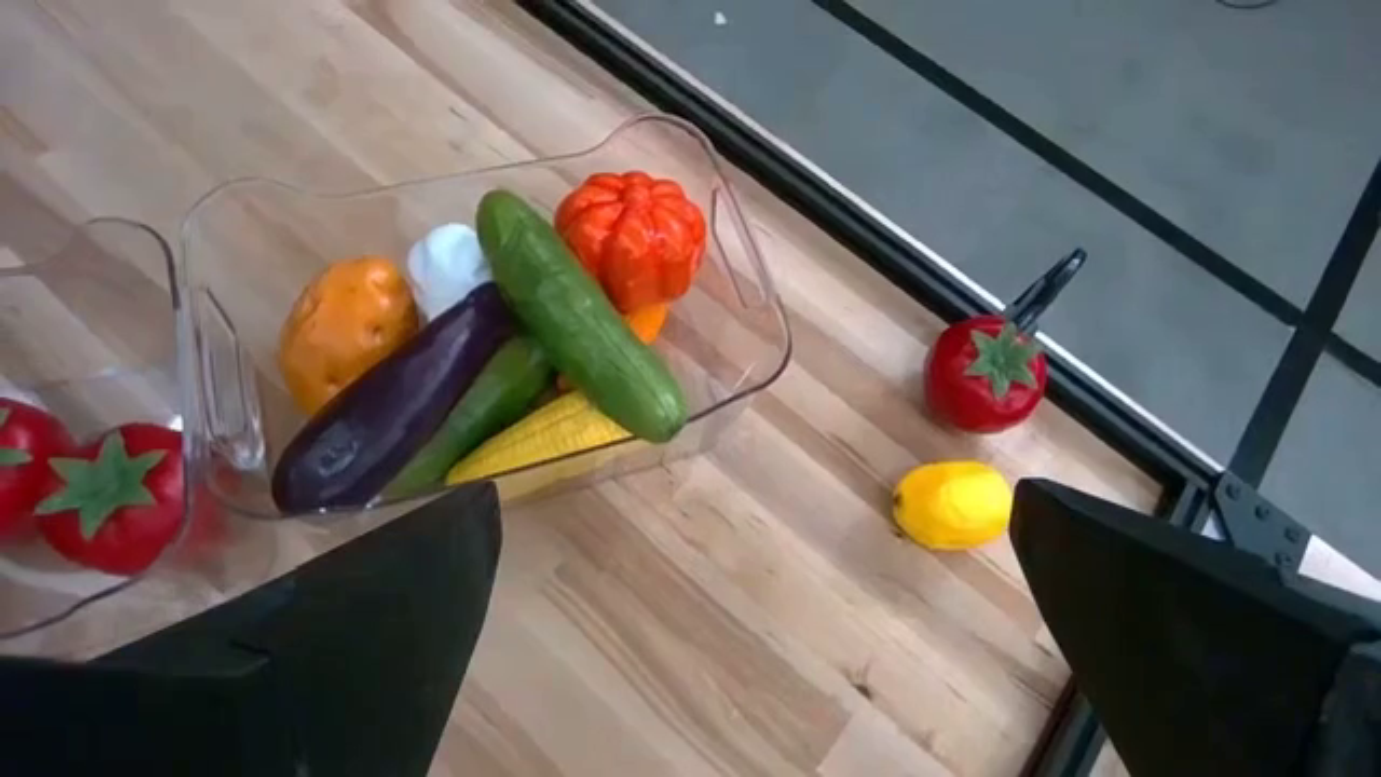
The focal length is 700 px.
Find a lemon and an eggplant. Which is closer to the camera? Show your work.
Lemon: pixel (952, 497), depth ≈ 38.0 cm
Eggplant: pixel (372, 428), depth ≈ 31.1 cm
Compare the depths: 31.1 < 38.0
Answer: eggplant
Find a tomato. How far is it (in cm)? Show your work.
Position in the image: (113, 506)
Endpoints: (110, 432), (110, 570)
Size in pixels = 570 − 432 = 138 px
Physical size ≈ 6.4 cm
Depth = focal length × physical size ÷ size in pixels = 700 × 6.4 ÷ 138 = 32.5 cm
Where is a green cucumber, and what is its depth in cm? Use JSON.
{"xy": [514, 376], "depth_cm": 37.8}
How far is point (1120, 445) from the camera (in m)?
0.451
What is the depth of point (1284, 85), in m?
2.020
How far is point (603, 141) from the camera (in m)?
0.498
